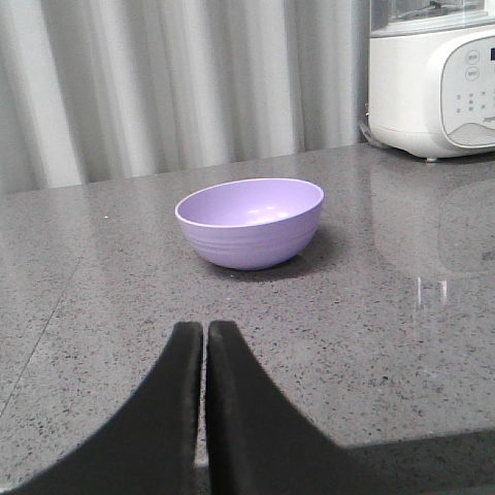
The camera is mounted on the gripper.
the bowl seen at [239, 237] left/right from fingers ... right by 1.2in
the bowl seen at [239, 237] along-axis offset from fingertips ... 11.1in
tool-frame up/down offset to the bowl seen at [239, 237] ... down by 3.2in
